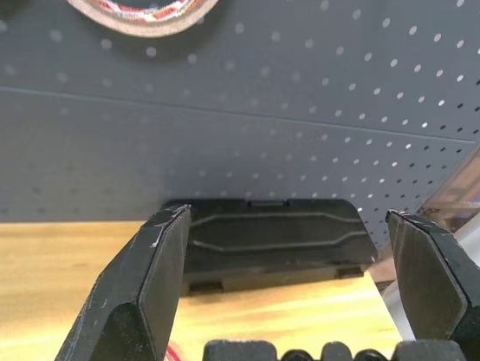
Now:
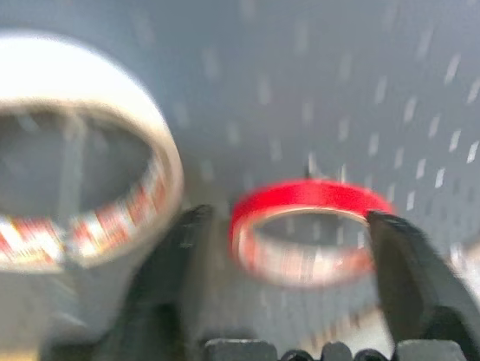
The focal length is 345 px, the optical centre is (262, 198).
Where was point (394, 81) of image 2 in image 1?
out of view
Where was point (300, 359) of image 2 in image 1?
on the gripper
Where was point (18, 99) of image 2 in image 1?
out of view
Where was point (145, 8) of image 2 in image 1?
out of view
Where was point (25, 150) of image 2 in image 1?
out of view
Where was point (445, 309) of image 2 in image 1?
on the gripper
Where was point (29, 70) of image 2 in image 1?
out of view
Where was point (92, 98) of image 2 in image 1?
out of view
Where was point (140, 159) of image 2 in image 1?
out of view
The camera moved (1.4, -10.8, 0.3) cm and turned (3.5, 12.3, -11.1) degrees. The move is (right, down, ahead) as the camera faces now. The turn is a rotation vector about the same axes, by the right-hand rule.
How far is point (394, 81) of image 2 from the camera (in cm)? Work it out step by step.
In image 1: out of view, so can't triangulate
Depth ~ 15.6 cm
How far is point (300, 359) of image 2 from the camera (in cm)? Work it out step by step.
In image 1: it moves with the camera, so can't triangulate
Depth ~ 7.1 cm
